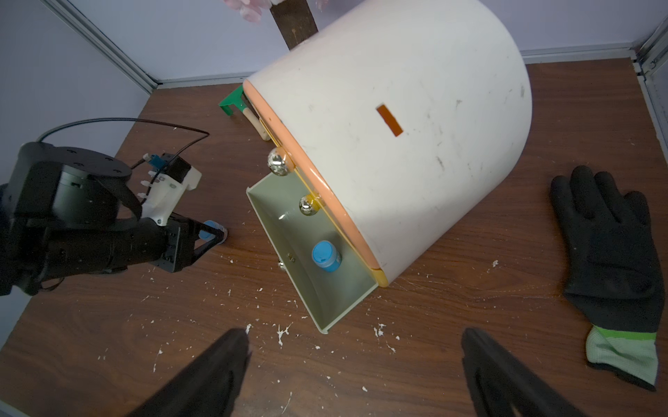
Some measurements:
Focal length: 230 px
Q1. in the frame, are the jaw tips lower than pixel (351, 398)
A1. No

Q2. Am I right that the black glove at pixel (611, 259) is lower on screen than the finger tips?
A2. No

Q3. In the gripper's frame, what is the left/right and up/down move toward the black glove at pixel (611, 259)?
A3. 0.328 m right / 0.091 m down

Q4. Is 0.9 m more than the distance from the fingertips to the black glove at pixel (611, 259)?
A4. Yes

